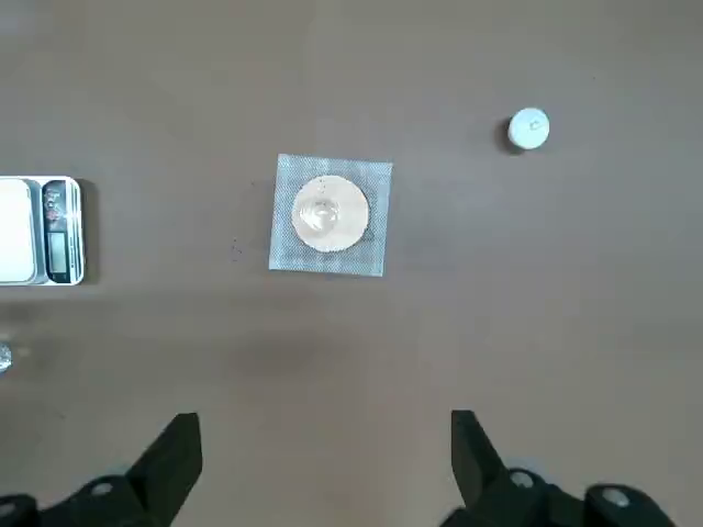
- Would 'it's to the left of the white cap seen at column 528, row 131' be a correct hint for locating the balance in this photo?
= yes
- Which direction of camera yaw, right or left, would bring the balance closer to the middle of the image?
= left
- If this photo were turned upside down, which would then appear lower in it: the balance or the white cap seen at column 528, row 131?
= the white cap
